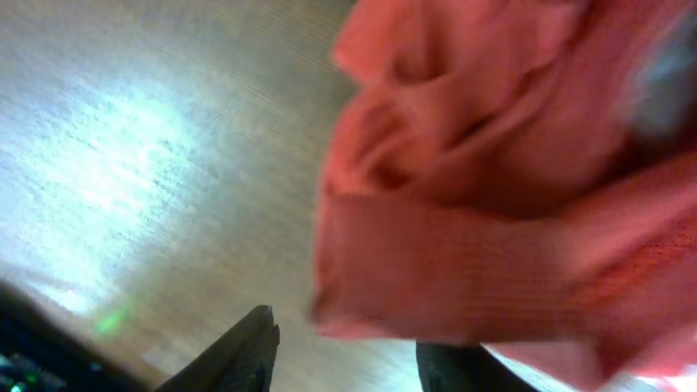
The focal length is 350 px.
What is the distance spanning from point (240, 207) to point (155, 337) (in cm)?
13.2

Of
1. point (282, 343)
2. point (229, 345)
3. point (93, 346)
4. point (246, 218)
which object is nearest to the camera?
point (229, 345)

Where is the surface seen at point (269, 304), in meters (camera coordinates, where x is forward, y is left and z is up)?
(0.214, 0.046, -0.066)

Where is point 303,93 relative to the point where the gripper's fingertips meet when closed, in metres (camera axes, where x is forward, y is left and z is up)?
(0.073, 0.020, 0.083)

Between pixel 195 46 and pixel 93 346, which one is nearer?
pixel 195 46

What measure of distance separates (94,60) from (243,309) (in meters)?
0.165

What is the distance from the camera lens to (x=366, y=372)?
212 millimetres

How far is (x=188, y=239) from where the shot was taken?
0.214 m

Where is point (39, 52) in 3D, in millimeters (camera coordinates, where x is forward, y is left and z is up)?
(198, 173, 81)

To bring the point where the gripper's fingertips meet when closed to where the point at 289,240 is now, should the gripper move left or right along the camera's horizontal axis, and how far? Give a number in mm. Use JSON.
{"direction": "left", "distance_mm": 31}

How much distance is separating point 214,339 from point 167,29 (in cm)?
18.9

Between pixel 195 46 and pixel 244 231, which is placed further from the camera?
pixel 244 231

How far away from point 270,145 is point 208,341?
0.482ft

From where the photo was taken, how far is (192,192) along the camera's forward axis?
20.2 cm

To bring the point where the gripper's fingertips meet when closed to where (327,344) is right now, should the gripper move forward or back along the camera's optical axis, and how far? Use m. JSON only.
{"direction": "forward", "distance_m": 0.118}

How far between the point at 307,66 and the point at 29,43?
0.166m

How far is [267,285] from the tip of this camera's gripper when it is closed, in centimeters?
12.5

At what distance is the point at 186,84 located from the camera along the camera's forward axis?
0.595 feet

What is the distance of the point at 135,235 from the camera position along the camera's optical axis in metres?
0.224

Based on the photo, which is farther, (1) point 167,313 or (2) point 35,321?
(2) point 35,321

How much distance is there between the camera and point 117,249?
23.2 centimetres

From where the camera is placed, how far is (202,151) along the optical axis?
0.629 feet

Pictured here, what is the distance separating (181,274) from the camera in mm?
225

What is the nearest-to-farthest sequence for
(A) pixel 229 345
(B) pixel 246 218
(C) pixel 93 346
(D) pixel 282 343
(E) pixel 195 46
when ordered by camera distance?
(A) pixel 229 345
(E) pixel 195 46
(B) pixel 246 218
(D) pixel 282 343
(C) pixel 93 346

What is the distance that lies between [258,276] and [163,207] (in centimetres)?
7.0

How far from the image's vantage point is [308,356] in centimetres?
21.9

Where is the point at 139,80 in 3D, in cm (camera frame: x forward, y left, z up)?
(18.7, 11.0, 6.2)
